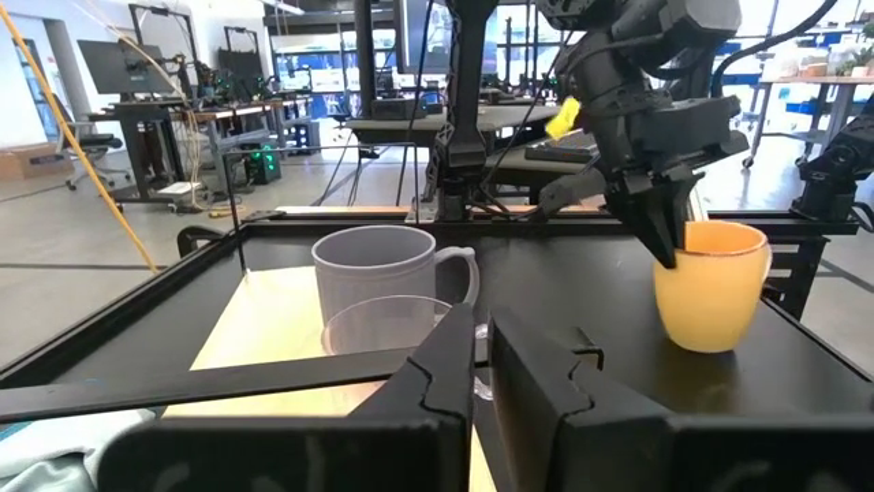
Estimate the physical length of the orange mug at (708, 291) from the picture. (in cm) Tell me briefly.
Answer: 12.3 centimetres, roughly.
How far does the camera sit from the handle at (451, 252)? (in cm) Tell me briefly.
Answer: Depth: 33.2 centimetres.
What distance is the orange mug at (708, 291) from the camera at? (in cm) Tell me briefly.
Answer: Roughly 37.1 centimetres.
